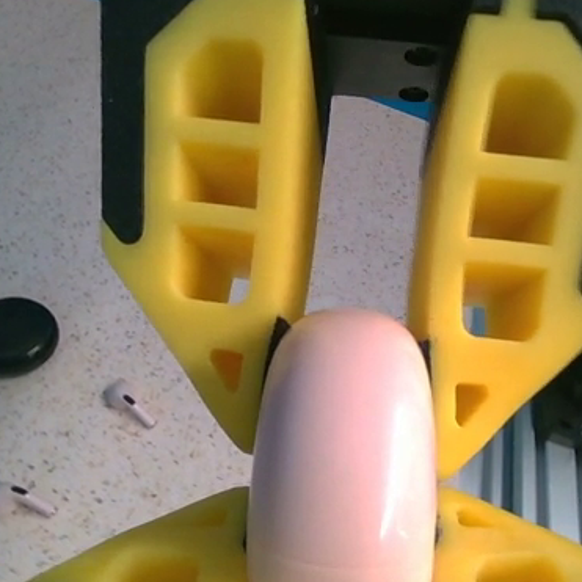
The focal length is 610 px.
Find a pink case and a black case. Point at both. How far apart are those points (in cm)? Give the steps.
Pink case: pixel (339, 458), depth ≈ 6.0 cm
Black case: pixel (10, 336), depth ≈ 33.8 cm
Gap in the image plane ≈ 18.0 cm
Depth gap = 33.8 − 6.0 = 27.8 cm
Distance = √(gap in the image plane² + depth gap²) = √(18.0² + 27.8²) = 33.1 cm
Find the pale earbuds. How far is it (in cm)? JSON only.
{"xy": [127, 402], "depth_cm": 34.0}
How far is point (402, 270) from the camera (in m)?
0.486
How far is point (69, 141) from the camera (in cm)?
47.9
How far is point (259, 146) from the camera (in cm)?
7.9
